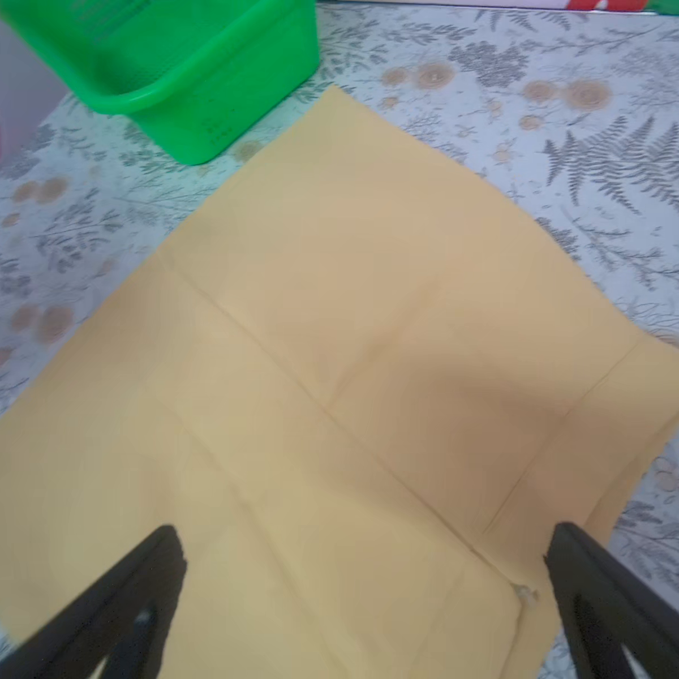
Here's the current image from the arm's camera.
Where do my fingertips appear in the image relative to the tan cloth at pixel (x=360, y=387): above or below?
Below.
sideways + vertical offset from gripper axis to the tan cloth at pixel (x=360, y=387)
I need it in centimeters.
0.7 centimeters left, 6.9 centimeters down.
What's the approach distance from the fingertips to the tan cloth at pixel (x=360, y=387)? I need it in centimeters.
Approximately 16.8 centimeters.
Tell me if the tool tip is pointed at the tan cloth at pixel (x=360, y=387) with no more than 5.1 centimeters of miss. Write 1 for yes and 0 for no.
0
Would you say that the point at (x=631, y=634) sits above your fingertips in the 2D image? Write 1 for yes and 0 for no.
0.
